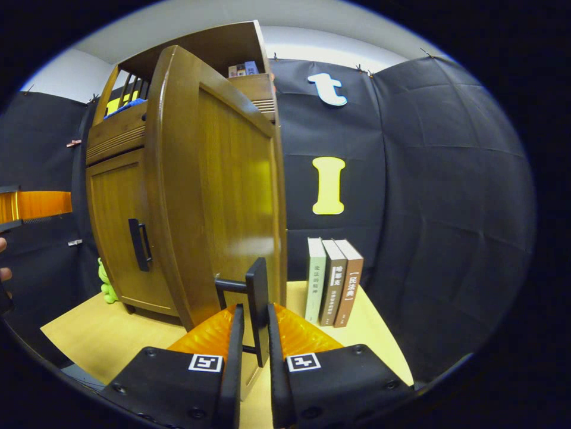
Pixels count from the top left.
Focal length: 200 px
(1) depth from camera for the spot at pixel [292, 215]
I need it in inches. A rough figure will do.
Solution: Roughly 37 inches from the viewpoint.
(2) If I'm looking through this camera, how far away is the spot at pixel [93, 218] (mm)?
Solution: Roughly 329 millimeters from the viewpoint.
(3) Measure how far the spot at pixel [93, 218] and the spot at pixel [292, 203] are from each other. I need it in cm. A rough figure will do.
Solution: About 82 centimeters.
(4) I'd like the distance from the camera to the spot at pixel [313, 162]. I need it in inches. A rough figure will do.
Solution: Approximately 35 inches.
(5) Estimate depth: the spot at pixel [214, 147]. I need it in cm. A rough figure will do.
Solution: 14 centimeters.
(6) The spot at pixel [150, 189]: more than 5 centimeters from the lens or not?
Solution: Yes.
